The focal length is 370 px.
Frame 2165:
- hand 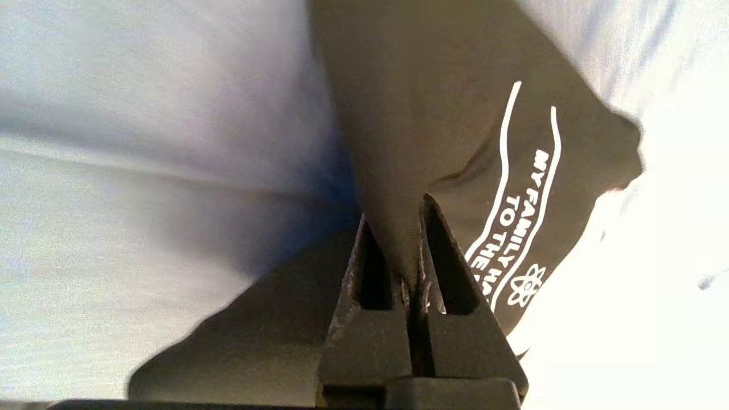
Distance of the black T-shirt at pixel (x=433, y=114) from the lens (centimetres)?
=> roughly 17.2 centimeters
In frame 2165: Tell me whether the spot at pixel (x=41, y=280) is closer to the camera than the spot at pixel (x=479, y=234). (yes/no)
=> yes
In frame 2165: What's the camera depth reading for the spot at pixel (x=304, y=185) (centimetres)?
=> roughly 17.5 centimeters
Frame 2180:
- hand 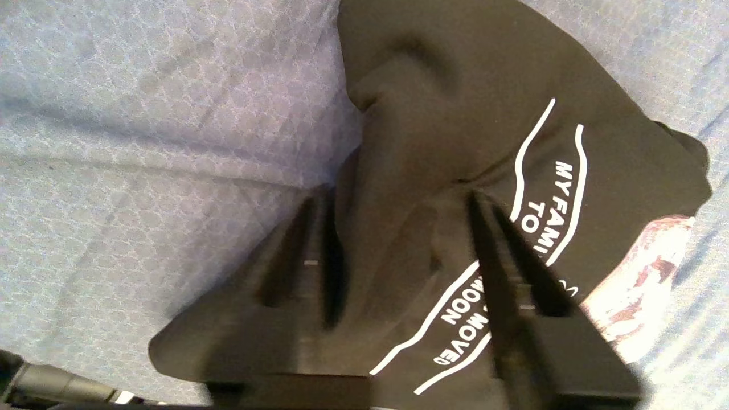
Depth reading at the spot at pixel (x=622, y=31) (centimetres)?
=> roughly 20.0 centimeters
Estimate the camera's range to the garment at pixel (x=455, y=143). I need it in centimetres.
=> roughly 11.6 centimeters
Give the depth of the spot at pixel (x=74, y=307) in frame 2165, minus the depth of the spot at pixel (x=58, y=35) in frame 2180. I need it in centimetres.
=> 4.0 centimeters
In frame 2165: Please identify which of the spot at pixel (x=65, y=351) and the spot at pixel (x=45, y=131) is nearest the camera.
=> the spot at pixel (x=45, y=131)
